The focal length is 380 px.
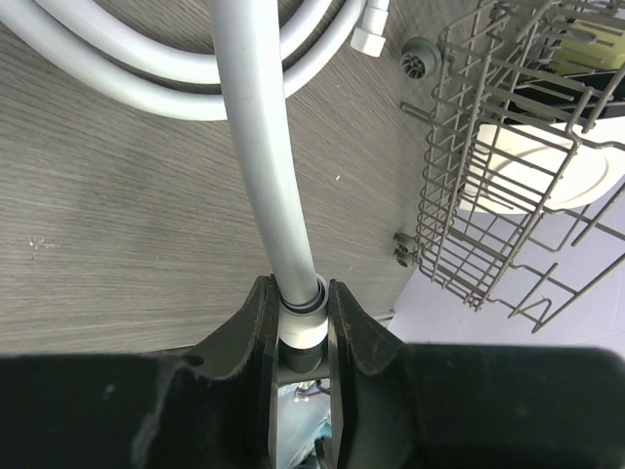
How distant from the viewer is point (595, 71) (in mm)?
510

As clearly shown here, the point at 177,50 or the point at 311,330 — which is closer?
the point at 311,330

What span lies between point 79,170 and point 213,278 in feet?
0.475

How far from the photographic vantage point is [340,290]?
0.122m

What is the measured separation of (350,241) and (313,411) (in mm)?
466

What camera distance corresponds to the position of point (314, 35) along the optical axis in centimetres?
25.5

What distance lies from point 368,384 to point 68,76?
0.180 meters

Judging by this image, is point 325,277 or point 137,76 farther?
point 325,277

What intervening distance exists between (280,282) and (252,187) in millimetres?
40

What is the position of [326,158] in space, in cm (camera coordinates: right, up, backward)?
(1.2, 7.0, -34.4)

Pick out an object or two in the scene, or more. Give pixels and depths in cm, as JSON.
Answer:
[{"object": "hose", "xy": [265, 166], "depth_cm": 9.5}]

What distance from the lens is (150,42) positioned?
16.1 centimetres

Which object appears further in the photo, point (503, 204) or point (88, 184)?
point (503, 204)

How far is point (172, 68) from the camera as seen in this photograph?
0.174 m

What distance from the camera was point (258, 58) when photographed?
79mm

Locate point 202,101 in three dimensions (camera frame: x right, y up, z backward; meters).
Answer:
(-0.058, 0.071, -0.200)

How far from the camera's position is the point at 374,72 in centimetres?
33.2

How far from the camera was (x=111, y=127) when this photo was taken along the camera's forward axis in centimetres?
18.5
